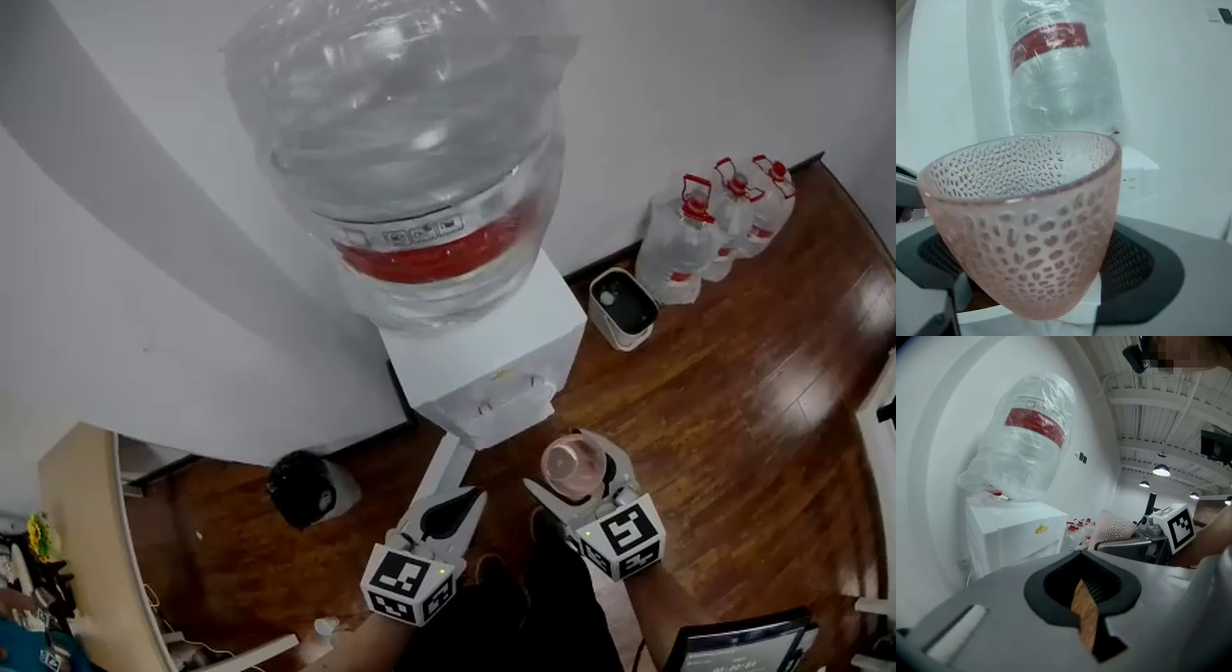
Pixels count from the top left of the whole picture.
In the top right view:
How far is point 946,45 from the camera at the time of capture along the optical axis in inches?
16.74

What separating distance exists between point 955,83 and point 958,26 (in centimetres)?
30.3

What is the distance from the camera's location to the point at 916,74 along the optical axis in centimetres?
49.3

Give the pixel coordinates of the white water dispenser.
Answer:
(1148, 166)

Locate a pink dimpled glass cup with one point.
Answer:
[1021, 219]

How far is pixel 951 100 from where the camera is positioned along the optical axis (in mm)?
490

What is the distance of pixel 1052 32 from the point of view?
0.228 m

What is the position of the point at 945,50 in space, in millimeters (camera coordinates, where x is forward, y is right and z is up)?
(433, -548, 546)

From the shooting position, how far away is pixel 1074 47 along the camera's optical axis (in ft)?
0.762

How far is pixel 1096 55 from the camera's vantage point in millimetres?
258

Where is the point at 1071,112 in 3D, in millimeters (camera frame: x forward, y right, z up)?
(283, 17, 109)

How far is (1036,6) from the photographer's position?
0.216 metres

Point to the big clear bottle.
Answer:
[1061, 51]

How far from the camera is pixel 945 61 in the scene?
0.447 metres

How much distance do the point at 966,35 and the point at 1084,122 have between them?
2.189 feet
